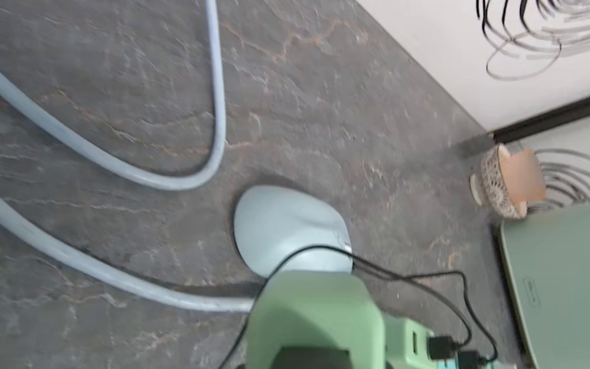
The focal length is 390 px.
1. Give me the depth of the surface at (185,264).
Looks like 23 cm.
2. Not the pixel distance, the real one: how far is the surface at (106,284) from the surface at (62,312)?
It's about 2 cm.
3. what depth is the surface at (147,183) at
Looks like 22 cm.
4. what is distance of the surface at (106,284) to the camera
20 cm, roughly.
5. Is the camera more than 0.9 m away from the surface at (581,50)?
nope
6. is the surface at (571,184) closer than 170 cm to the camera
yep
